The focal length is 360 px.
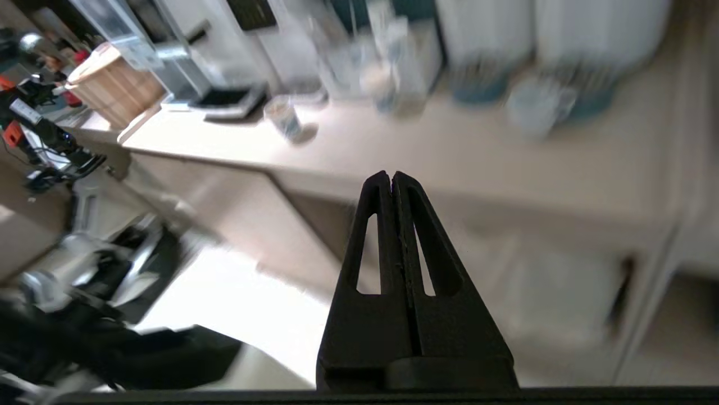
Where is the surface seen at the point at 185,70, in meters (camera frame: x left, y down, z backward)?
(0.605, -0.449, -1.254)

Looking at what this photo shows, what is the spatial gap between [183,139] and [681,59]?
4.264 feet

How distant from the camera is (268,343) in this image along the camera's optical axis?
1.661 meters

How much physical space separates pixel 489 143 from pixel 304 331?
1.254 metres

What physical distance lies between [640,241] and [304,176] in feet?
2.132

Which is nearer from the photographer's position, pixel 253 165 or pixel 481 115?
pixel 481 115

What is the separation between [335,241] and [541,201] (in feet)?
2.379

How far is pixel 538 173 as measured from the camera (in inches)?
24.34

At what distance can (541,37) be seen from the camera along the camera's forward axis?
68.3 centimetres

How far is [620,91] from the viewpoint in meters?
0.663

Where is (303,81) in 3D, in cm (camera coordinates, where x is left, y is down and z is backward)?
(16.6, -34.1, -104.9)

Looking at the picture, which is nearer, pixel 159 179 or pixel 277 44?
pixel 277 44

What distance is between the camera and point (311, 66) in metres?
0.992

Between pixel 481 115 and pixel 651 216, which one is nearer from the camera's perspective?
pixel 651 216

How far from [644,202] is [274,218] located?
2.993 feet

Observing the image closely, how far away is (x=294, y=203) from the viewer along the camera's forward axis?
1.023 m

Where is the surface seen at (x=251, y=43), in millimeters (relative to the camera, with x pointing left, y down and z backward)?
(308, -438, -1020)

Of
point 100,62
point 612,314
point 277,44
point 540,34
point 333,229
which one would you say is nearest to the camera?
point 540,34

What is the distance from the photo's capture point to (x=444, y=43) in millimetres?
831

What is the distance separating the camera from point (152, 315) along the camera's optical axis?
2.079 m

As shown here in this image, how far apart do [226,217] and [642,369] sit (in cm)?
129.1

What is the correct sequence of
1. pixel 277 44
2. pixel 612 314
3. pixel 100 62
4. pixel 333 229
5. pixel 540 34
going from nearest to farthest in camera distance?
pixel 540 34, pixel 612 314, pixel 277 44, pixel 333 229, pixel 100 62

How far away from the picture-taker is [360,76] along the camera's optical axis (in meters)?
0.878
